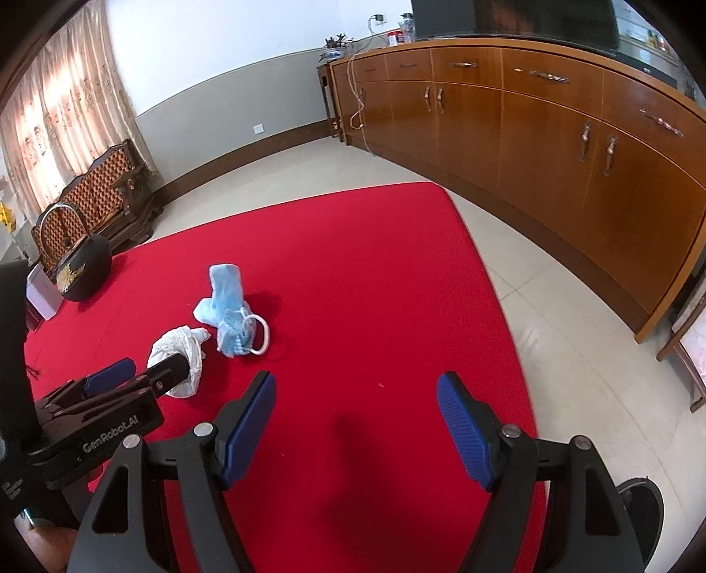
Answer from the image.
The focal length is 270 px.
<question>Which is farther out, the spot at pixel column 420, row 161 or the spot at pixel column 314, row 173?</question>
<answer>It's the spot at pixel column 314, row 173.</answer>
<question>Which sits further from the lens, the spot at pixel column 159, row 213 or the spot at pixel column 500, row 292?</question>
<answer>The spot at pixel column 159, row 213 is deeper.</answer>
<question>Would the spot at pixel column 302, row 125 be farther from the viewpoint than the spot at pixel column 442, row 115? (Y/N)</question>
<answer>Y.</answer>
